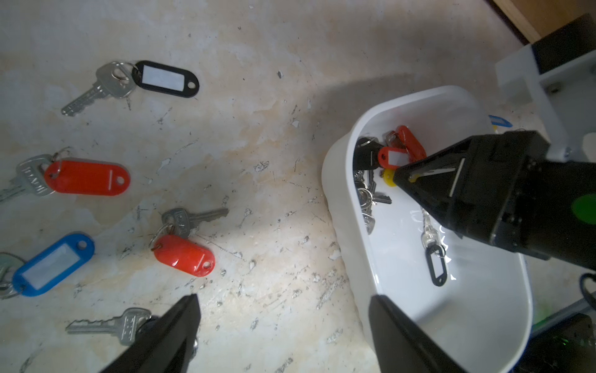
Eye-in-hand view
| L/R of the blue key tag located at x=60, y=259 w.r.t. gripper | Left |
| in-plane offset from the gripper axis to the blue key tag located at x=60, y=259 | Left 16.2 cm, then down 2.1 cm |
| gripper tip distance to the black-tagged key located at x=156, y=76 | 18.7 cm |
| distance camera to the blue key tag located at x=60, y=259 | 14.6 cm |
